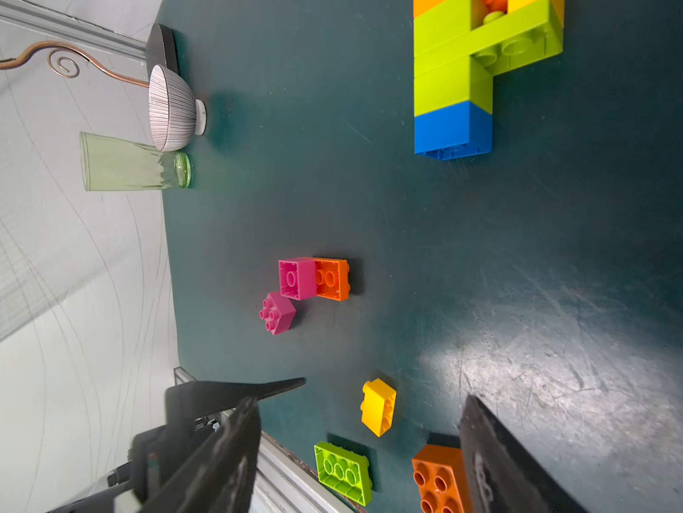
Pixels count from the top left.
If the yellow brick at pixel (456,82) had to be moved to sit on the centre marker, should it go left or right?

left

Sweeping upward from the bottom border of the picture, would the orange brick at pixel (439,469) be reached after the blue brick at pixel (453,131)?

no

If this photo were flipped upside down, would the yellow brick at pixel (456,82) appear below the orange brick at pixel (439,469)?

yes

